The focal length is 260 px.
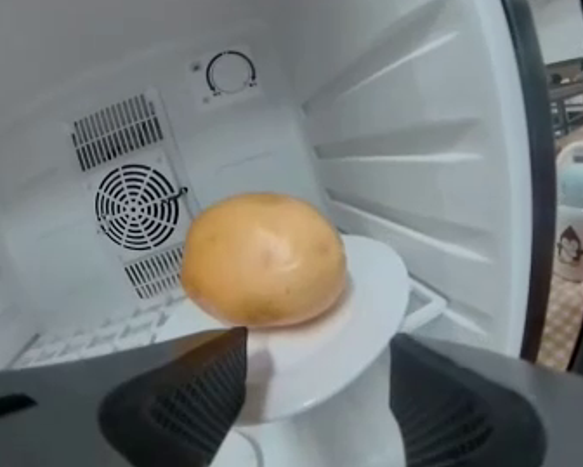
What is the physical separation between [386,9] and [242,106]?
0.566 feet

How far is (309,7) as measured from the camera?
13.7 centimetres

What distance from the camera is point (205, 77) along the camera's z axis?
0.215 meters

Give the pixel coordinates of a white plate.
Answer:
[370,301]

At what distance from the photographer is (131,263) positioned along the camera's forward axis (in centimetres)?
24.8

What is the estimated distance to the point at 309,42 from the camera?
15.9 centimetres

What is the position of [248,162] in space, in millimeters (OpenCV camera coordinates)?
(-42, -67, 245)

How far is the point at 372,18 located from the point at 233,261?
130mm

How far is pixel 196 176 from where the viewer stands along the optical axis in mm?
238

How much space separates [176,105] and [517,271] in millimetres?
273

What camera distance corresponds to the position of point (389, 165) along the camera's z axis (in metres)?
0.133

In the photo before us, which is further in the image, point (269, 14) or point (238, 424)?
point (269, 14)

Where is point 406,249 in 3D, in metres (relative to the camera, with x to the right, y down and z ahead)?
(0.068, 0.010, 0.147)

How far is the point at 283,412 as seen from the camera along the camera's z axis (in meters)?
0.093

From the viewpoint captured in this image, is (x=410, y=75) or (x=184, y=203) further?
(x=184, y=203)

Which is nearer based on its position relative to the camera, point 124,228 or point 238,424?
point 238,424

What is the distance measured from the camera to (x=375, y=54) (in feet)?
0.338

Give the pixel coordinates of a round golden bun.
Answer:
(264, 259)

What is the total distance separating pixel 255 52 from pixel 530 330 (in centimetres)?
29.0
